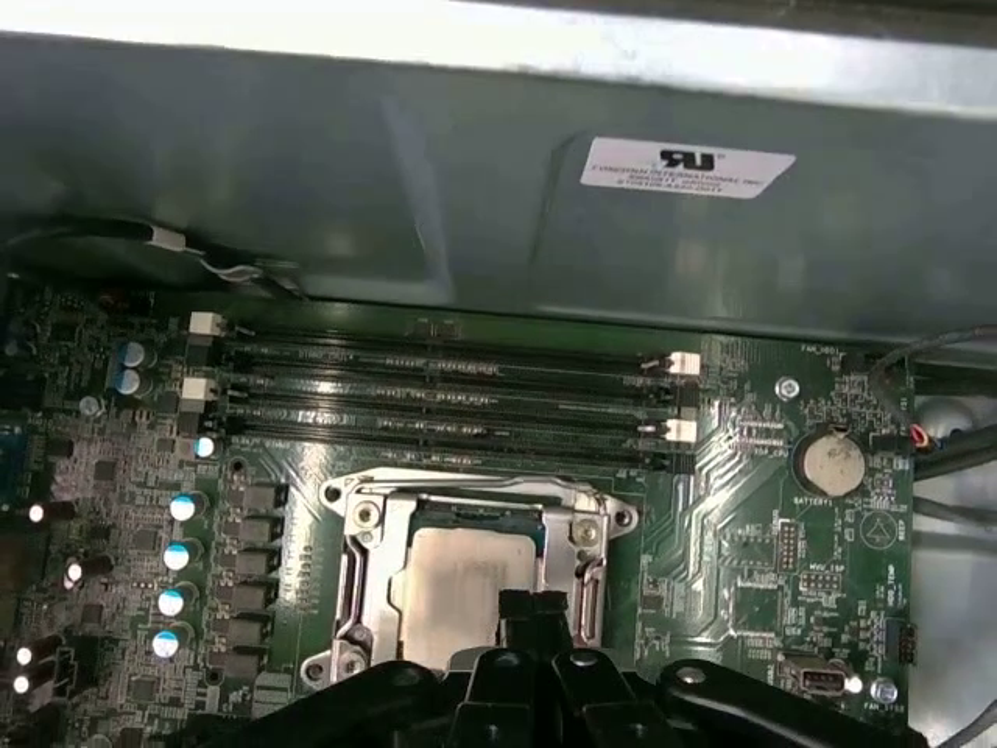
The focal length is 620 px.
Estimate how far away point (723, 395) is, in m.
0.205
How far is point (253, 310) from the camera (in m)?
0.202
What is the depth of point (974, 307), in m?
0.159
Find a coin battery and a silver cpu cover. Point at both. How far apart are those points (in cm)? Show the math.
Coin battery: pixel (827, 460), depth: about 19.7 cm
Silver cpu cover: pixel (357, 547), depth: about 19.3 cm
Offset across the image: about 15.2 cm
Depth offset = 19.7 - 19.3 = 0.4 cm
Distance = sqrt(offset across the image^2 + depth offset^2) = sqrt(15.2^2 + 0.4^2) = 15.2 cm
